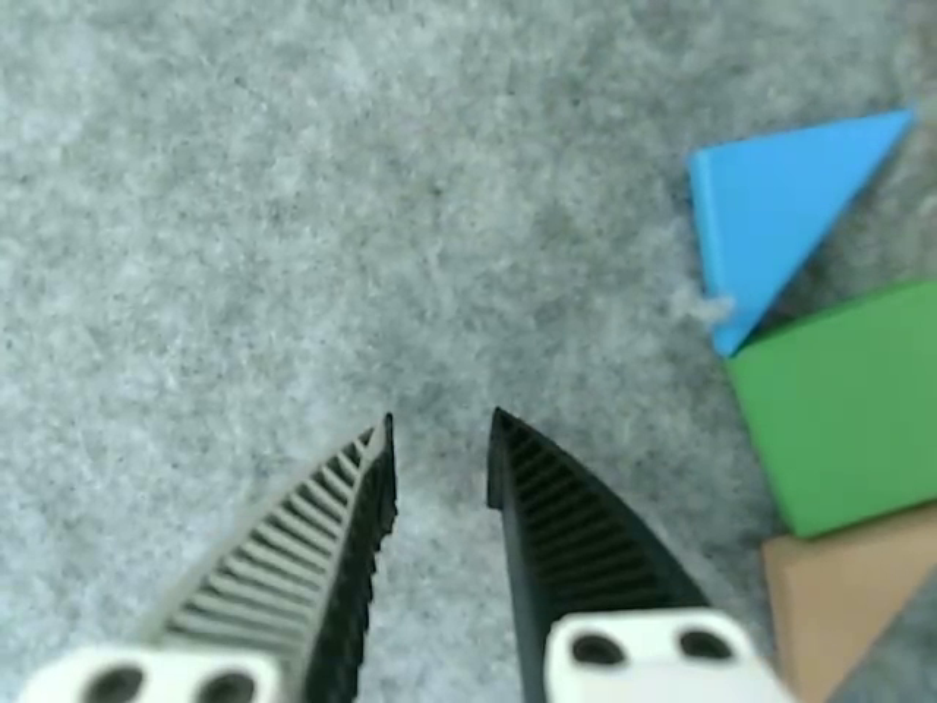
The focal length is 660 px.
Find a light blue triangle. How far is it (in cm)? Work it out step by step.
Position in the image: (776, 213)
Edge pixels: (705, 147), (822, 238)
Apparent size = √((822 - 705)² + (238 - 147)²) = 148 px
True size ≈ 2.3 cm
Distance from the camera = focal length × true size / apparent size = 660 × 2.3 / 148 = 10.3 cm
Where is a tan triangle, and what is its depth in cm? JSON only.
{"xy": [842, 601], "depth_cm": 11.6}
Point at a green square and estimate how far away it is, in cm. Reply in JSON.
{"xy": [849, 403], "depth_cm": 11.1}
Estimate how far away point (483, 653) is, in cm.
13.5
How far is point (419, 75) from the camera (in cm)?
11.7
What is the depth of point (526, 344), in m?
0.123
